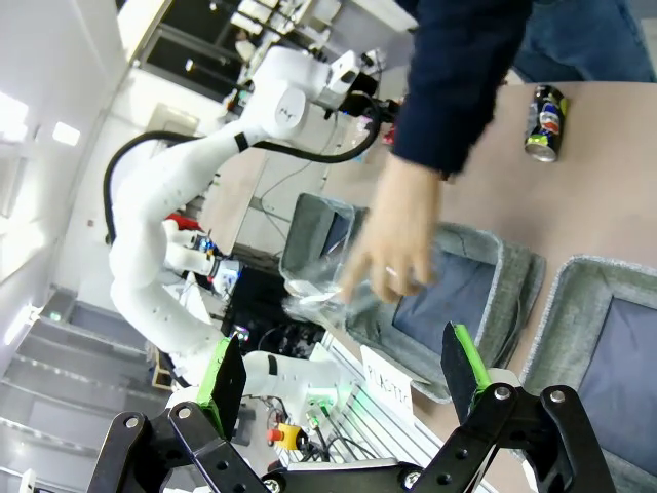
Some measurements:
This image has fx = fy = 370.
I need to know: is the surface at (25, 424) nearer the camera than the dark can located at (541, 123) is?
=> no
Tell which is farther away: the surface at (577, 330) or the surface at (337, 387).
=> the surface at (337, 387)
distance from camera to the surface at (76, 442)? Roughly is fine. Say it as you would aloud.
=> one hundred four inches
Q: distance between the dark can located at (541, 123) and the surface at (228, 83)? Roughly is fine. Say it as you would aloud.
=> two hundred six inches
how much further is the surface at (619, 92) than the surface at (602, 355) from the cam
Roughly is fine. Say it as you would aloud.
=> two inches
